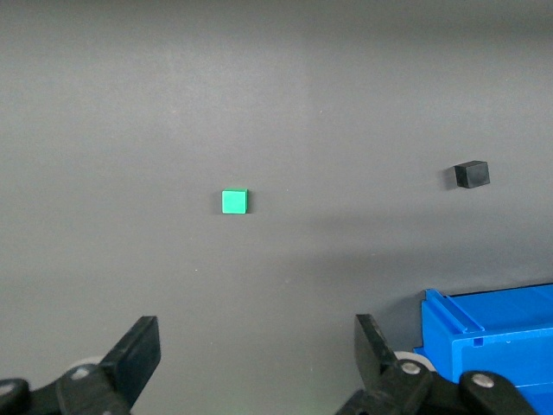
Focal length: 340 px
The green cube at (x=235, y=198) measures 3.8 cm across.
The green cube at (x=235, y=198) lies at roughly 52.6 cm from the camera.
